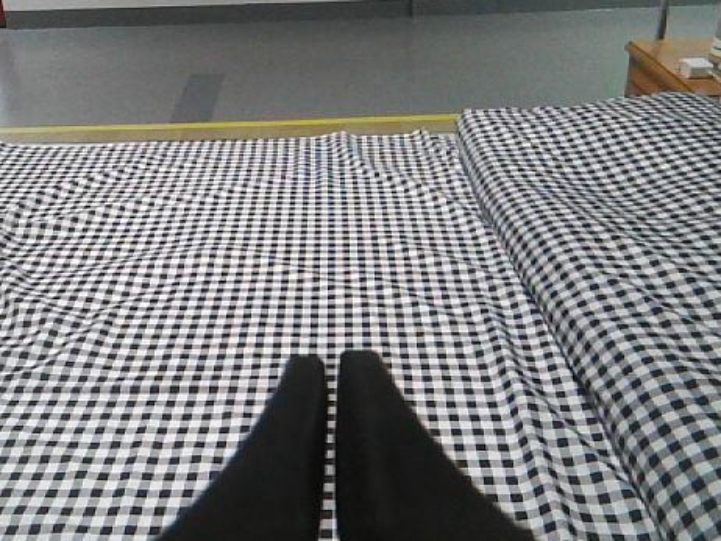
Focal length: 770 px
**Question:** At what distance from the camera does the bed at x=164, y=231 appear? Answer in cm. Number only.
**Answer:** 114.4

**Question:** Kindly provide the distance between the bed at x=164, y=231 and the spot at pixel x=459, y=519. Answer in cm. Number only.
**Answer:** 111.2

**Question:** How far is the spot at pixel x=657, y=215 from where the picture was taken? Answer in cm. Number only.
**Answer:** 103.1

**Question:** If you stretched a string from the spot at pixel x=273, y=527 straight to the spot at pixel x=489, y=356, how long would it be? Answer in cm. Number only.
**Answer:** 81.1

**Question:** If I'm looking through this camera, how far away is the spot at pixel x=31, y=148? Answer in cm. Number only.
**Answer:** 146.3

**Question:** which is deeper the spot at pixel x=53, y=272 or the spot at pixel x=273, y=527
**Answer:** spot at pixel x=53, y=272

